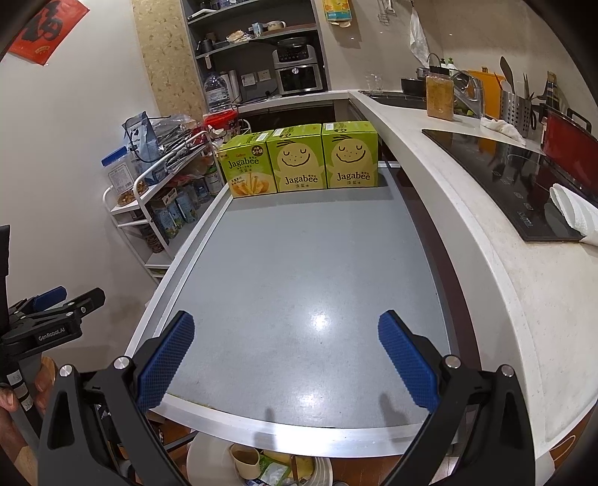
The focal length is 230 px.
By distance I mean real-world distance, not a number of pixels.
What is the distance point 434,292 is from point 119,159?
0.78 metres

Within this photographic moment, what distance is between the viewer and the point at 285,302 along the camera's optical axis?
26.7cm

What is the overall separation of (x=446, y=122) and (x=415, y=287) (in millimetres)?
438

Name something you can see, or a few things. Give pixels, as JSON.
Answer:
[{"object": "white counter", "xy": [505, 262]}, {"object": "trash", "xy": [273, 467]}]

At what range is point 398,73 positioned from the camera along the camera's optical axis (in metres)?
0.89

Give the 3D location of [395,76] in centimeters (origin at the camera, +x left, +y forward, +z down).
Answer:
(-60.3, 90.4, -98.2)

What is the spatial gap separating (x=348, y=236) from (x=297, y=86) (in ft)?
3.88

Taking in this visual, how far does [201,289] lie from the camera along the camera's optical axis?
12.12 inches

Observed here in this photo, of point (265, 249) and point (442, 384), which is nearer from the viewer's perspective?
point (442, 384)

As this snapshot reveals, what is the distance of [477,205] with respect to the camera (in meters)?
0.15

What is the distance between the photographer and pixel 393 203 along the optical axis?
37.1cm

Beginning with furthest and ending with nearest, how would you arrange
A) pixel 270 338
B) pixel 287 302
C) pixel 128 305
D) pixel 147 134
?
pixel 128 305 → pixel 147 134 → pixel 287 302 → pixel 270 338

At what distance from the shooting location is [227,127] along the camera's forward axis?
1.04m

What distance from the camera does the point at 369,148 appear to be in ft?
1.20

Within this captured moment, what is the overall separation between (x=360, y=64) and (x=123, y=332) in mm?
1677

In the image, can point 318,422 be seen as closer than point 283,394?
Yes

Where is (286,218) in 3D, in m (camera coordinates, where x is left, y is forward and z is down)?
(0.003, 0.394, -0.057)

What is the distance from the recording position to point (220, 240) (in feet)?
1.26
